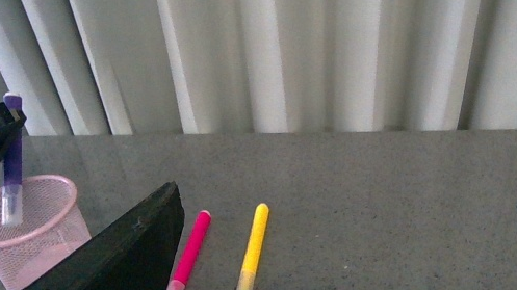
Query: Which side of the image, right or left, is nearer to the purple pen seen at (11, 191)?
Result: Left.
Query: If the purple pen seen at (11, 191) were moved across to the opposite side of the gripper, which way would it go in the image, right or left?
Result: Right.
